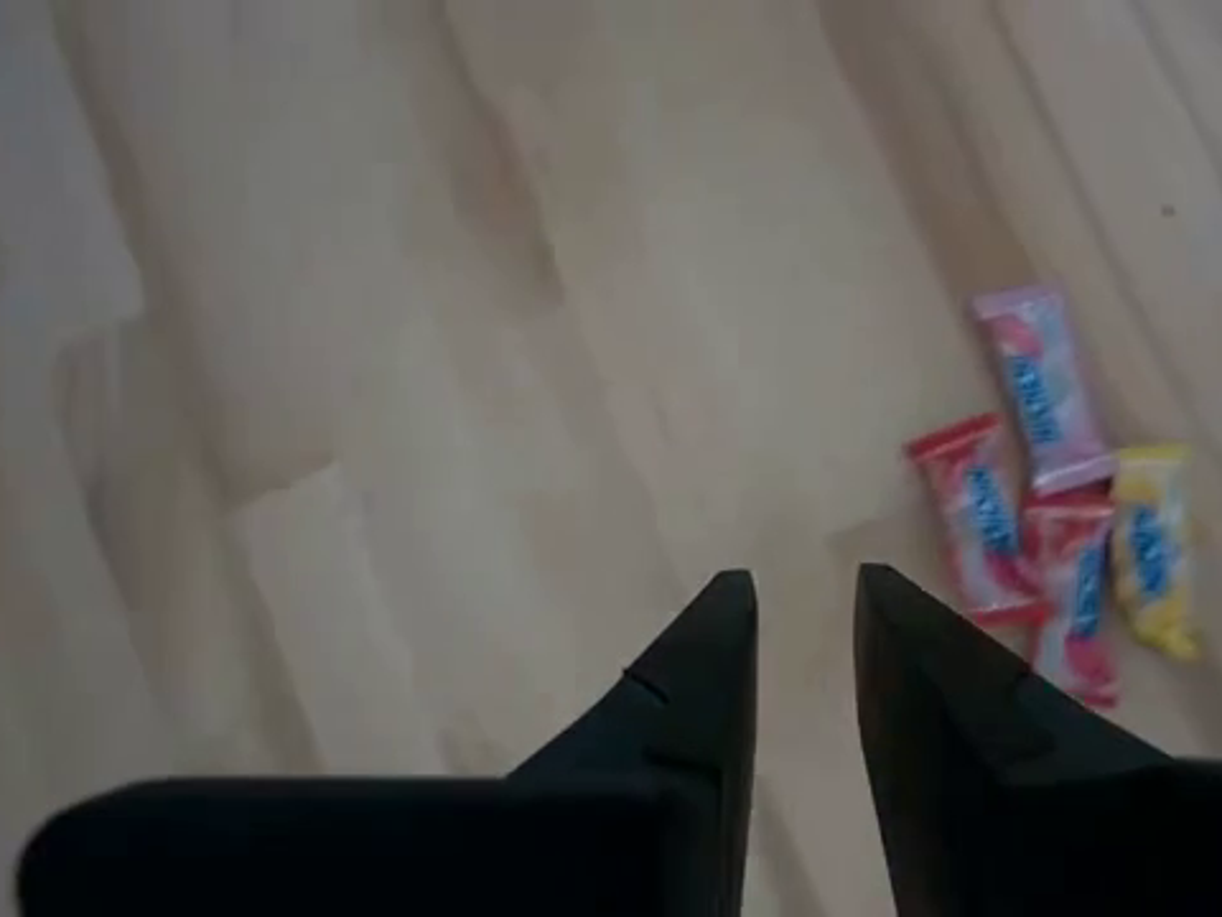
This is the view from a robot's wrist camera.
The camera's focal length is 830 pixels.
Is the pink-wrapped candy @ column 1022, row 314 closer to the image's right edge than to its left edge?
Yes.

Ignoring the half of the frame that the pink-wrapped candy @ column 1022, row 314 is missing from, which half remains to look at, right or left?
Right.

